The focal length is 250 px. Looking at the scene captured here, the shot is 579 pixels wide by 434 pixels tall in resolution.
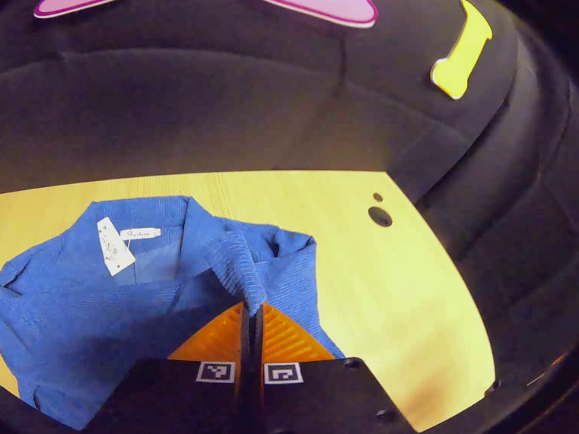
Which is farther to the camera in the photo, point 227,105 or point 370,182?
point 370,182

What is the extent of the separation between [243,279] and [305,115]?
277 mm

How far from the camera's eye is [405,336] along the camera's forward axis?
306 millimetres

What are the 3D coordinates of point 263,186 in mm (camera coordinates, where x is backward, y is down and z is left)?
(-406, -59, 43)

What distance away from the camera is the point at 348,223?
422mm

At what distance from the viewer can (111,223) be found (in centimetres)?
27.0

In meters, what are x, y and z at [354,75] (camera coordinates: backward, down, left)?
(-0.271, -0.216, -0.098)

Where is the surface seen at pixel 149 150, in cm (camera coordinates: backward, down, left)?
(-28.8, -10.9, 19.3)

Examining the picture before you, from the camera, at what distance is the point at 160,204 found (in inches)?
12.18

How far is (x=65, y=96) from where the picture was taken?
14.3 centimetres

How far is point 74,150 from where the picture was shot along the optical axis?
0.720 ft

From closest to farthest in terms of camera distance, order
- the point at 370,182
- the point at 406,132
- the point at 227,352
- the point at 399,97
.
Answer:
the point at 227,352 → the point at 399,97 → the point at 406,132 → the point at 370,182

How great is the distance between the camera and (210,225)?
32.3 centimetres

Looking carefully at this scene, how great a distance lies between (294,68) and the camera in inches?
9.49

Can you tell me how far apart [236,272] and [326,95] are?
0.935 ft

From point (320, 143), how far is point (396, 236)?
0.820 feet

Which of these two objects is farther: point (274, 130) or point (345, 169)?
point (345, 169)

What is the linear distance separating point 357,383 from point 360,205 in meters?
0.424

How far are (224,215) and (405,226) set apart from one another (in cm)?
37.8

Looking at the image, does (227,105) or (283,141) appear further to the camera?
(283,141)

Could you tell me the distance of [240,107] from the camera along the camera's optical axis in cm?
27.5

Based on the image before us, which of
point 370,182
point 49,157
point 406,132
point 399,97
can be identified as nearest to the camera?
point 49,157

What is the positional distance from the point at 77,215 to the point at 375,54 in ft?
1.633
